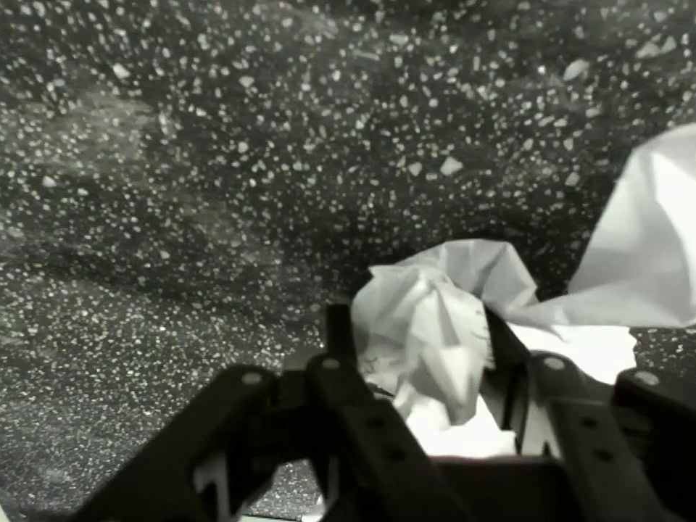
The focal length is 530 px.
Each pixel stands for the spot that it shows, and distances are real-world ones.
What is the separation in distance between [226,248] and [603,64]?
0.393 feet

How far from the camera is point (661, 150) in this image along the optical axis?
13.7 cm

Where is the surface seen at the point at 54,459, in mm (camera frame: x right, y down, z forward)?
(-177, 120, 310)

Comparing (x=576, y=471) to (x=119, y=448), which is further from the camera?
(x=119, y=448)

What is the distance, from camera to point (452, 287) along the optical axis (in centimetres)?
14.8

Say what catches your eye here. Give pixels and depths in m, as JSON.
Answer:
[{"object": "crumpled white paper", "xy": [443, 312], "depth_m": 0.143}, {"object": "speckled dark bench", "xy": [138, 180], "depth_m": 0.163}]

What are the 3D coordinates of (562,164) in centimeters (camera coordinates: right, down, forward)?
(5.7, -2.6, 14.6)

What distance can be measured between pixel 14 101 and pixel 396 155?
11.1 centimetres

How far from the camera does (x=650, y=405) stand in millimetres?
110

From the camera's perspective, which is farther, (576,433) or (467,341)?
(467,341)

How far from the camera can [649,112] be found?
0.13 m

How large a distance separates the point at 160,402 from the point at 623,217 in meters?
0.21

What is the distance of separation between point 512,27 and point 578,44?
1.5cm

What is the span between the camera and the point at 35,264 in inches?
7.66

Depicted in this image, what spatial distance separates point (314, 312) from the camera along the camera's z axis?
196 mm

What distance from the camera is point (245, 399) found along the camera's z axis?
0.11m

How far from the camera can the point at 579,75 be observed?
130mm

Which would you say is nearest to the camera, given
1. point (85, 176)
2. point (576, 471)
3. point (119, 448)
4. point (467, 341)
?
point (576, 471)
